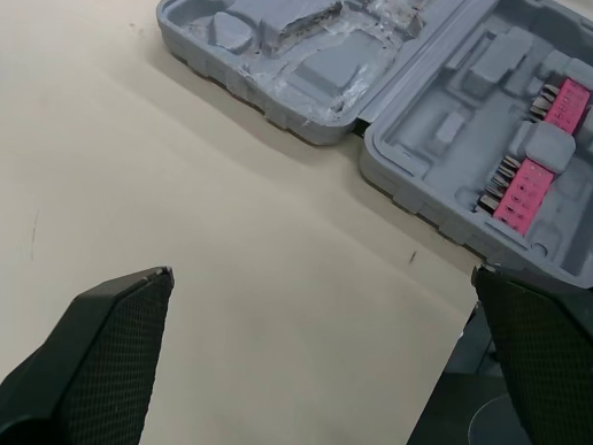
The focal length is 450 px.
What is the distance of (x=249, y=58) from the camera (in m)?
0.24

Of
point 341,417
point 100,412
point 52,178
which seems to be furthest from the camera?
point 52,178

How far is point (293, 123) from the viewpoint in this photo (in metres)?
0.22

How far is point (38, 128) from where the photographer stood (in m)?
0.21

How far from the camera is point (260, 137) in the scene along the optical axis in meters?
0.22

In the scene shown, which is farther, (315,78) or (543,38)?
(543,38)

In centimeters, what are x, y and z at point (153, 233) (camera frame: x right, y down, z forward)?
(-6.0, 0.5, 18.9)

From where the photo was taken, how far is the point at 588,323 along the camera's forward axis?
0.07 metres

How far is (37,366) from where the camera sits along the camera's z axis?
0.197ft

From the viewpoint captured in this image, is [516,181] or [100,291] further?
[516,181]

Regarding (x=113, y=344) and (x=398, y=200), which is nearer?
(x=113, y=344)

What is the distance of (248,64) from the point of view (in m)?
0.23

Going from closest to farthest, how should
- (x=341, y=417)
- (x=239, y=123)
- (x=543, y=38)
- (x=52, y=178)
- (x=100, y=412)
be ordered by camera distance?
(x=100, y=412) → (x=341, y=417) → (x=52, y=178) → (x=239, y=123) → (x=543, y=38)

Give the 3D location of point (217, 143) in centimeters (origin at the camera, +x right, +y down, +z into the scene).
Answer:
(-3.8, -3.8, 21.8)

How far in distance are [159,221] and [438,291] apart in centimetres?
12.3

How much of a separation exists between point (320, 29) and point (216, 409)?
0.20m

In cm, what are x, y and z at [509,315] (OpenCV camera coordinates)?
(4.1, 1.8, 8.6)

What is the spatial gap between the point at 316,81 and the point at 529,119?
11.7 centimetres

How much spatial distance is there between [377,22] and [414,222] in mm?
131

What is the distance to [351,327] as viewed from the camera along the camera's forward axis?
7.08 inches

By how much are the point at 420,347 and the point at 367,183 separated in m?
0.08

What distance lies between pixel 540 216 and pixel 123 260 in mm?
182

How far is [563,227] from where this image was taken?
204 millimetres
